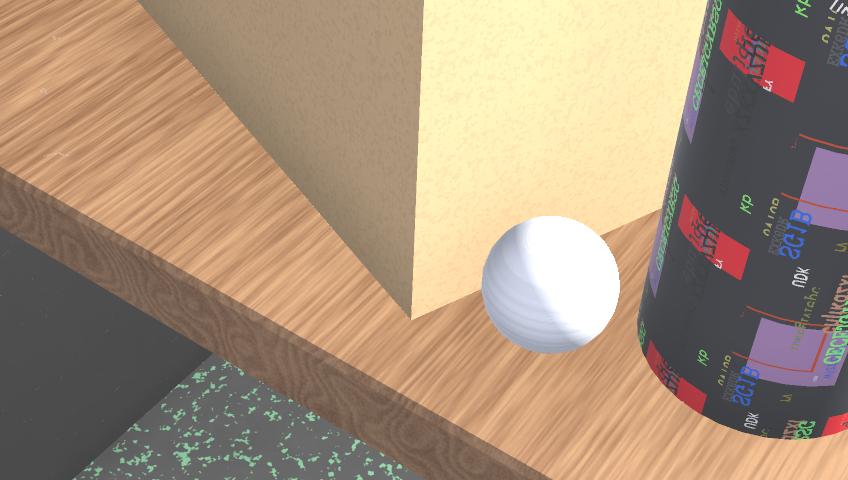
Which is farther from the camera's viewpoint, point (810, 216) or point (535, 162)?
point (535, 162)

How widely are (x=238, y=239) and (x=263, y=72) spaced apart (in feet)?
0.173

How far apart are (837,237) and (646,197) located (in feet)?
0.381

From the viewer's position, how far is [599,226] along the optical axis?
382 millimetres

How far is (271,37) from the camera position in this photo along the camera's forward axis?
370 millimetres

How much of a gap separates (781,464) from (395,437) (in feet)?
0.340

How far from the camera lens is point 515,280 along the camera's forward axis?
12.85 inches

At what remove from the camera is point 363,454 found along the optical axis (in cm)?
127.8

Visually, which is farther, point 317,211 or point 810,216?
point 317,211

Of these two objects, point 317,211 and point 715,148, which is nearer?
point 715,148

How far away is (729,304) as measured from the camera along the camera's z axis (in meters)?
0.299

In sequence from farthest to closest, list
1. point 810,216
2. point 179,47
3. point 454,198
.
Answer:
point 179,47, point 454,198, point 810,216

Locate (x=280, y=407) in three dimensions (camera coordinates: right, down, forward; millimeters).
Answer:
(-152, 178, 1319)

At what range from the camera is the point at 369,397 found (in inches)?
13.51

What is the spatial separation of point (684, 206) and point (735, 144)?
0.030 m

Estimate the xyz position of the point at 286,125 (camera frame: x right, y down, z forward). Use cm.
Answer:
(-4.3, -3.6, 38.5)

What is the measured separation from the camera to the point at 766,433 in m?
0.321

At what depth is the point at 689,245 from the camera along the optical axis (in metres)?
0.303

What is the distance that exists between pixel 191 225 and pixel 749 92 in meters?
0.185

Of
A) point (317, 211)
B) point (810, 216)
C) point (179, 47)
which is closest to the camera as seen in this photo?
point (810, 216)

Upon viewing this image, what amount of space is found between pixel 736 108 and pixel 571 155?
86mm

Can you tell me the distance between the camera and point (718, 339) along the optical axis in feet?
1.010

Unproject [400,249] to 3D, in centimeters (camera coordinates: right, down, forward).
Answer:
(-0.7, 0.3, 34.5)
